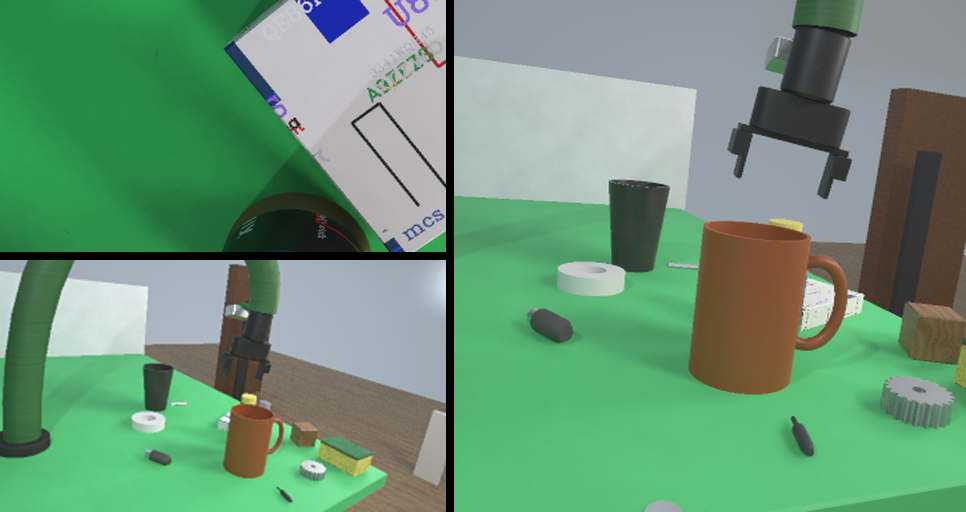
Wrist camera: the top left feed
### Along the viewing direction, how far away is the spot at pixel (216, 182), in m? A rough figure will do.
It's 0.27 meters away.

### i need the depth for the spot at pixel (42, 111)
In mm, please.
273 millimeters.

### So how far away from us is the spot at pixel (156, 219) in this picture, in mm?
277 millimeters, roughly.

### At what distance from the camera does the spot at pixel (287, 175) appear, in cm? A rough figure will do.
Estimated at 26 centimeters.

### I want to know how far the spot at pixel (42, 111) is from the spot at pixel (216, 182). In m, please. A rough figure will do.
About 0.07 meters, straight-line.

